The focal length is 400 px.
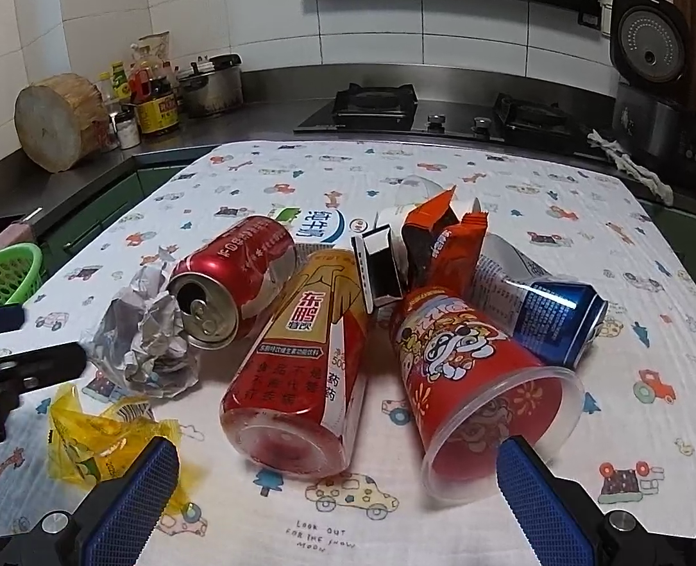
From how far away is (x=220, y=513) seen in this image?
18.4 centimetres

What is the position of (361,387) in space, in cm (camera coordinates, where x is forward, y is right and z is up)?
(22.2, 0.8, -6.0)

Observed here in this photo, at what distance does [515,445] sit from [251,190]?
1.685 feet

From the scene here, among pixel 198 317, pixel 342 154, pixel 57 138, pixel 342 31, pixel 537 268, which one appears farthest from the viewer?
pixel 342 31

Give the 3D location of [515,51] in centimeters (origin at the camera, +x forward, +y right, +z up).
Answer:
(99.8, 51.9, 73.6)

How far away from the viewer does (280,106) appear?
116.3cm

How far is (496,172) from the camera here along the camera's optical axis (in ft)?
1.861

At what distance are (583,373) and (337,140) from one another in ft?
2.022

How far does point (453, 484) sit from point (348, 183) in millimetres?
434

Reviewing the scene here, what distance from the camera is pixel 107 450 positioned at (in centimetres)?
16.3

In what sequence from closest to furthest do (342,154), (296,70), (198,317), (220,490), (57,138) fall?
(220,490) < (198,317) < (342,154) < (57,138) < (296,70)

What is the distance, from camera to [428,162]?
0.603 metres

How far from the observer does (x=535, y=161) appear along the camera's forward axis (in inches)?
24.81

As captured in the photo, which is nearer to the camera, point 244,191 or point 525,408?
point 525,408

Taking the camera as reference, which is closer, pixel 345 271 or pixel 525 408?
pixel 525 408

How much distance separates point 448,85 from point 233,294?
115.6 cm

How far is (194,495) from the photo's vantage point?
0.193m

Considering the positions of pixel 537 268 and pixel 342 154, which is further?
pixel 342 154

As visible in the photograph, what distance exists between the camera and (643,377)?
24.1 cm

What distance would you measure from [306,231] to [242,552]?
0.259 meters

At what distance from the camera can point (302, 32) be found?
43.76 inches

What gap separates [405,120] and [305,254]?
69.7 cm

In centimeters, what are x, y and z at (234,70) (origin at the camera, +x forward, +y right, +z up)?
(109.8, -35.0, 68.8)
